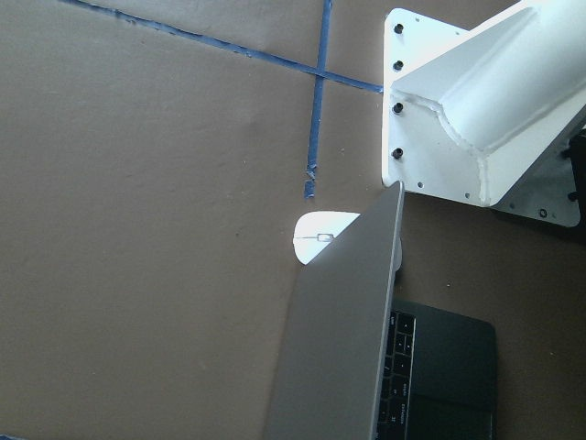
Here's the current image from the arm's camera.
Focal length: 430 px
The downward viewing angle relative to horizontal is 64°.
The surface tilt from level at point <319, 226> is 16°.
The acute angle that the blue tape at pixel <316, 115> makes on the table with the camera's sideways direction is 85°.
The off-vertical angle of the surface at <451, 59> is 4°.
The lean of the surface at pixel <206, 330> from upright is 90°.
